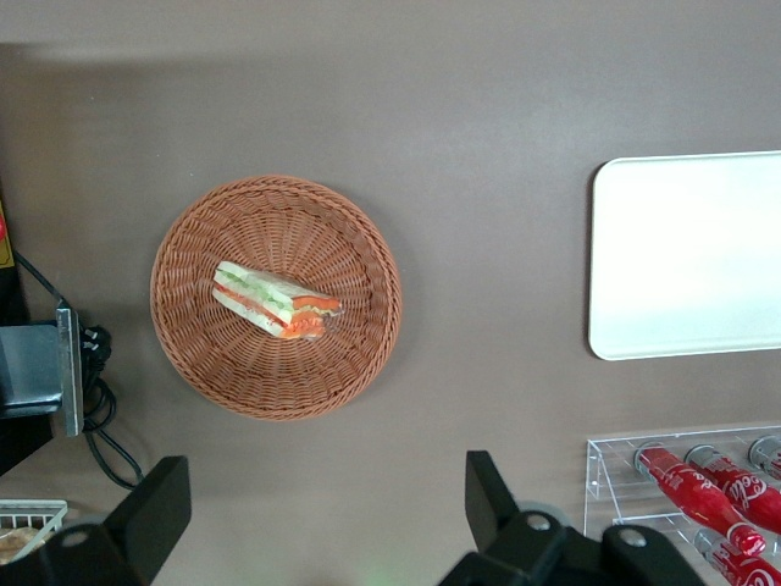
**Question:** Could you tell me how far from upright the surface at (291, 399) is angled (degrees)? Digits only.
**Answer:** 38

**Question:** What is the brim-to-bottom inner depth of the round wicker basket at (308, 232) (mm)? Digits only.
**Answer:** 45

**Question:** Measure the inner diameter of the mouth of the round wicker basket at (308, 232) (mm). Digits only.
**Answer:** 271

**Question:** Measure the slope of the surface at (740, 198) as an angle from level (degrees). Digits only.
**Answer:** 0

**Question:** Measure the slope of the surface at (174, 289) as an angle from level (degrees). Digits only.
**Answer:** 52

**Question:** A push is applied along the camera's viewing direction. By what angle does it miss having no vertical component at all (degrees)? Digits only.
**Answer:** 81

